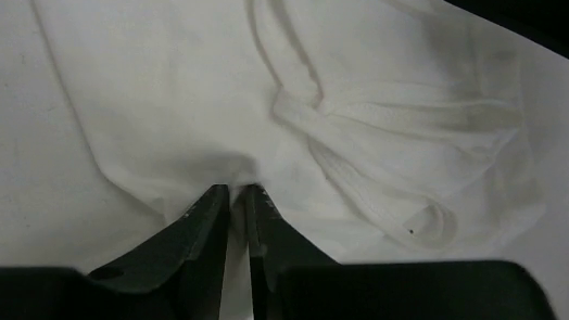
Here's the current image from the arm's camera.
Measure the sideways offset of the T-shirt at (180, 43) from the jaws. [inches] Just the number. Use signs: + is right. -0.8
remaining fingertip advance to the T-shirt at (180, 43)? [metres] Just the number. 0.042
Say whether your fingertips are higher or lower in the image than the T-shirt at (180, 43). lower
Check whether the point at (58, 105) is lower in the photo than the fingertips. no
